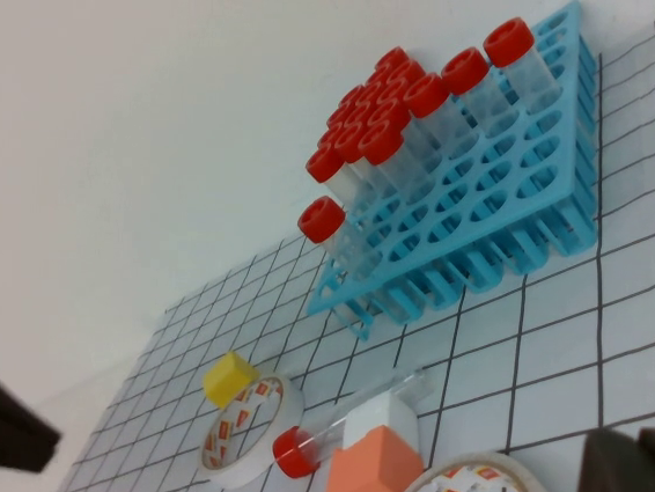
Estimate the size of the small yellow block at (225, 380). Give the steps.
Real size ≈ 4.1 cm
Opposite edges: (208, 398), (245, 361)
Size in the image = sqrt((245 - 208)^2 + (398 - 361)^2) = 52 px
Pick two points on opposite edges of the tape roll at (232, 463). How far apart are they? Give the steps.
Real size ≈ 8.8 cm
Opposite edges: (216, 483), (285, 377)
Size in the image = sqrt((285 - 216)^2 + (483 - 377)^2) = 126 px
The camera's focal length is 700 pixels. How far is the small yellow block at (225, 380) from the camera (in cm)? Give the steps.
Depth = focal length * real size / size in the image = 700 * 4.1 / 52 = 55.2 cm
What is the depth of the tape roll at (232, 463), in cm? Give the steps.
Depth = focal length * real size / size in the image = 700 * 8.8 / 126 = 48.9 cm
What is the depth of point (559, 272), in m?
0.403
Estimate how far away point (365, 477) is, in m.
0.345
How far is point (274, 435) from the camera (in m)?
0.486
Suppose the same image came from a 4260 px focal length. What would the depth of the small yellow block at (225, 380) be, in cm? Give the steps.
Depth = focal length * real size / size in the image = 4260 * 4.1 / 52 = 335.9 cm
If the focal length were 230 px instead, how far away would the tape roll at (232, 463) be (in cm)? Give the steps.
Depth = focal length * real size / size in the image = 230 * 8.8 / 126 = 16.1 cm
